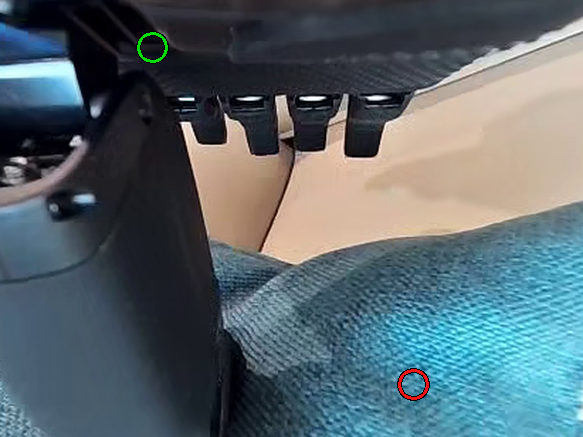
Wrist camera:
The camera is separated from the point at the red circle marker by 3.5 in.
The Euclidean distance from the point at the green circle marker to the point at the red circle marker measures 3.1 in.
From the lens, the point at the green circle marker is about 2.5 in away.
